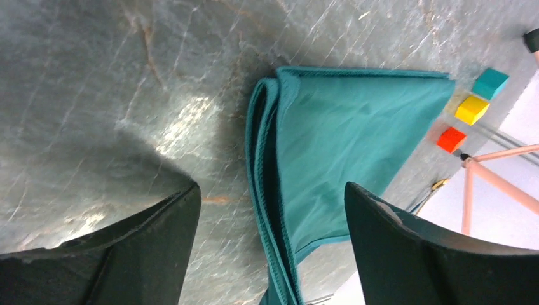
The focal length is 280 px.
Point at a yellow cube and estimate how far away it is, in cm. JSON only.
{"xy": [472, 108], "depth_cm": 36.3}
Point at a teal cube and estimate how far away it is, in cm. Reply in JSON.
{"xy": [491, 82], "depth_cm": 33.8}
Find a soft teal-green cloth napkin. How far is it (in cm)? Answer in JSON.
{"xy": [339, 121], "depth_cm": 18.6}
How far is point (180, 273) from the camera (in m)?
0.12
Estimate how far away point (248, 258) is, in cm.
25.6
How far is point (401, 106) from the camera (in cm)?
22.9
